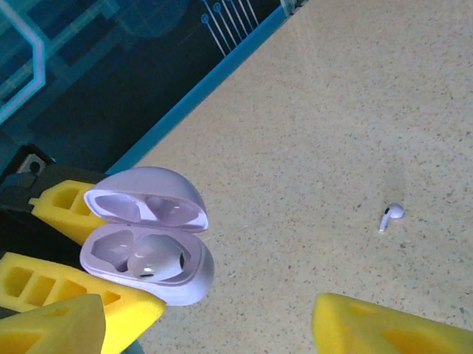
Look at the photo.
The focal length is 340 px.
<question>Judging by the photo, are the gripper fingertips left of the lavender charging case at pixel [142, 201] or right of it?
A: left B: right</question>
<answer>B: right</answer>
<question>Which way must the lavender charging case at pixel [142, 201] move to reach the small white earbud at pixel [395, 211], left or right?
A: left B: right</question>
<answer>B: right</answer>
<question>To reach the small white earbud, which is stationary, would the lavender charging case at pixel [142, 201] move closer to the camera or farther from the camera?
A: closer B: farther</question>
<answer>B: farther</answer>
